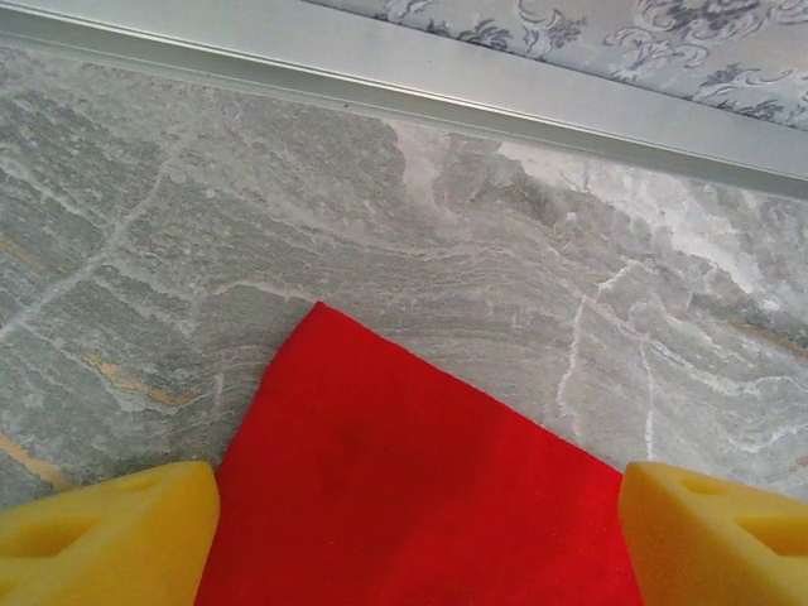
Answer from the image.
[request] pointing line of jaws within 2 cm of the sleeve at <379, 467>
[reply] yes
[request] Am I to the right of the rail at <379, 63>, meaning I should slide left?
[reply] yes
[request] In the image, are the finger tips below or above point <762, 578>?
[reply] above
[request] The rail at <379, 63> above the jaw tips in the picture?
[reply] yes
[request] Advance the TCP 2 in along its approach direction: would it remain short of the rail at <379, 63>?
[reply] yes
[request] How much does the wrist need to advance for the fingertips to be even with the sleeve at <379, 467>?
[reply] approx. 1.1 cm
